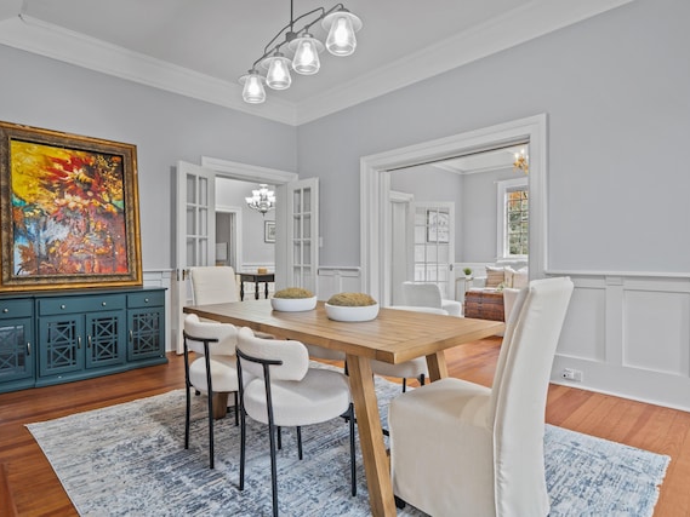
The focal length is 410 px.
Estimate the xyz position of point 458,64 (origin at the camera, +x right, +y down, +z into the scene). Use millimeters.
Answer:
(1068, -1821, 3870)

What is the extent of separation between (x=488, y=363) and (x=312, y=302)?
92.3 inches

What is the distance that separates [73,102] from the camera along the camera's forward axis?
3.80 metres

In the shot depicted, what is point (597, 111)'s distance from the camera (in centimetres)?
308

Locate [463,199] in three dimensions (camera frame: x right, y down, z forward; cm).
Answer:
(240, -120, 834)

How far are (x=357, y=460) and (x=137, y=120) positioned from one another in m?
3.91

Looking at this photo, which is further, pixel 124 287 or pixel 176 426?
pixel 124 287

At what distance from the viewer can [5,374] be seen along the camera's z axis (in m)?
3.13

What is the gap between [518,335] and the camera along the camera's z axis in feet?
4.45

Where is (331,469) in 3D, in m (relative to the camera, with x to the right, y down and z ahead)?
(-0.07, 1.04, 2.02)

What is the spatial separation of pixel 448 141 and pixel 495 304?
2.88 metres

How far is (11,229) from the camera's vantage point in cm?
338

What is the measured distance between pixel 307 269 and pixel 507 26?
11.1ft

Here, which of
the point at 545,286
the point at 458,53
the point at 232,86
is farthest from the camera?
the point at 232,86

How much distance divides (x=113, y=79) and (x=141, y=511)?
3952 mm

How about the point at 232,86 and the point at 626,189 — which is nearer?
the point at 626,189

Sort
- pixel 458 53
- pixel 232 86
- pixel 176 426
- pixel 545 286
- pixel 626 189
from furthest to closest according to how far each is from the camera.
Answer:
pixel 232 86
pixel 458 53
pixel 626 189
pixel 176 426
pixel 545 286

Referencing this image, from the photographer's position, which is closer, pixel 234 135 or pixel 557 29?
pixel 557 29

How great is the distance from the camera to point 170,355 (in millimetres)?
4314

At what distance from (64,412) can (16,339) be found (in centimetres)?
89

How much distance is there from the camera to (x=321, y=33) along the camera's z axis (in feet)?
12.2

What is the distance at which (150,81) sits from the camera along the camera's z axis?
4244 millimetres

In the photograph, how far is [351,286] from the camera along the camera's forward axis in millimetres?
4932
